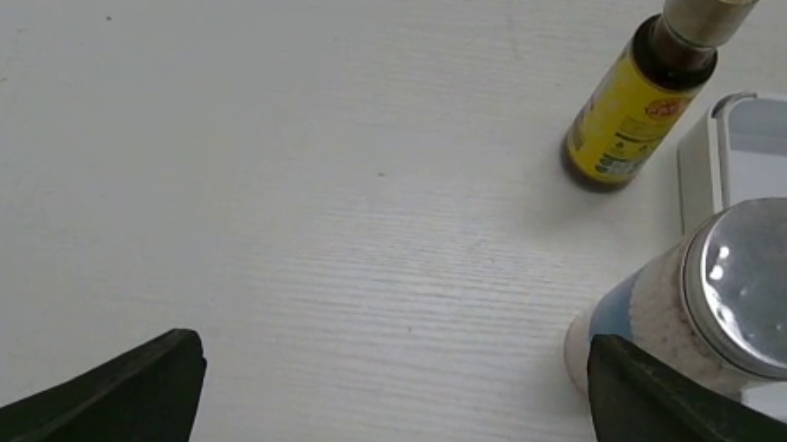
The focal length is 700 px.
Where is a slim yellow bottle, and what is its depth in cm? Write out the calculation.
Pixel: (667, 60)
Edge pixels: (631, 41), (698, 90)
Size in pixels = sqrt((698 - 631)^2 + (90 - 41)^2) = 83 px
Actual size ≈ 3.4 cm
Distance = focal length * actual size / size in pixels = 700 * 3.4 / 83 = 28.7 cm
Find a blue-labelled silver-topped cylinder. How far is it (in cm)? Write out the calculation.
Pixel: (761, 297)
Edge pixels: (681, 242), (752, 385)
Size in pixels = sqrt((752 - 681)^2 + (385 - 242)^2) = 160 px
Actual size ≈ 4.9 cm
Distance = focal length * actual size / size in pixels = 700 * 4.9 / 160 = 21.4 cm
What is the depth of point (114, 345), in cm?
33.7
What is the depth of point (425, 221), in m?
0.366
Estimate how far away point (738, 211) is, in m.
0.217
